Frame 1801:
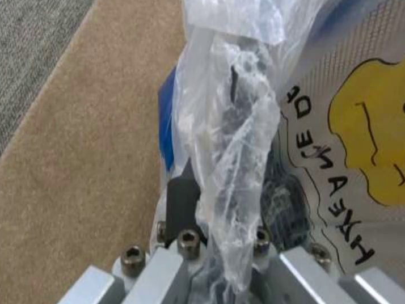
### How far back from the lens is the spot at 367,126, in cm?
About 20.7 centimetres from the camera.

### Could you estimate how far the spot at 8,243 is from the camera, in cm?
Its depth is about 30.4 centimetres.

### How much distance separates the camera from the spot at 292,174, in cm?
The depth is 26.5 centimetres.

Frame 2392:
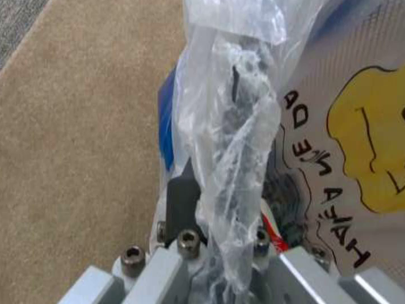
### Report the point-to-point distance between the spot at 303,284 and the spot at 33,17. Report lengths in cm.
Close to 51.1 centimetres.

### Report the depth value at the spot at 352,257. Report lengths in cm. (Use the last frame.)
Its depth is about 24.3 centimetres.

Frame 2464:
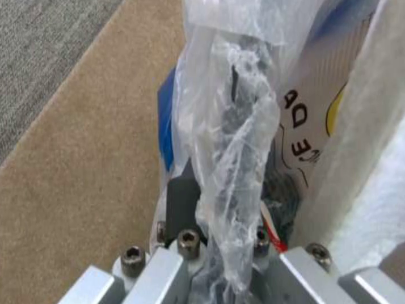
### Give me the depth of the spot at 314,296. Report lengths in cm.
Estimated at 7.6 centimetres.

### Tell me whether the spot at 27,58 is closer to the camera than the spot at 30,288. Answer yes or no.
No.

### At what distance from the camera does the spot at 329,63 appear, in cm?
Maybe 19.5 centimetres.

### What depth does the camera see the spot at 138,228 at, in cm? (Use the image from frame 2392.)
Depth: 38.2 centimetres.

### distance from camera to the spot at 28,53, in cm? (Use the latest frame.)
It's about 45.0 centimetres away.

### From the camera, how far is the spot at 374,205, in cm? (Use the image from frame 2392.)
The depth is 21.9 centimetres.

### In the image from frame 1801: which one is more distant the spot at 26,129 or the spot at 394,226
The spot at 26,129 is further.

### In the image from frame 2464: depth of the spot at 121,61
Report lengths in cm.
It's 50.5 centimetres away.

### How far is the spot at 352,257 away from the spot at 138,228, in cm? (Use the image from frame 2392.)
26.0 centimetres or so.

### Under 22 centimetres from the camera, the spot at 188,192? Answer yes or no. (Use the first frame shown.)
Yes.

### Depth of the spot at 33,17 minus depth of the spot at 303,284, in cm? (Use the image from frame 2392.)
The spot at 33,17 is 35.7 centimetres farther back.

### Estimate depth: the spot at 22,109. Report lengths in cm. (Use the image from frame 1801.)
Around 37.3 centimetres.

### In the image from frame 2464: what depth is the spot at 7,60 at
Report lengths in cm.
About 43.1 centimetres from the camera.

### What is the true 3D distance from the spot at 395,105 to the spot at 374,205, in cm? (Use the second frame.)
Just about 6.1 centimetres.

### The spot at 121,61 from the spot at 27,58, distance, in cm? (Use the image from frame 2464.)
15.7 centimetres

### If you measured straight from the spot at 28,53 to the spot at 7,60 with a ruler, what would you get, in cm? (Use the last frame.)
About 3.3 centimetres.

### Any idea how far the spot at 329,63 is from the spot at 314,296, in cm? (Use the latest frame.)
Around 15.0 centimetres, point to point.

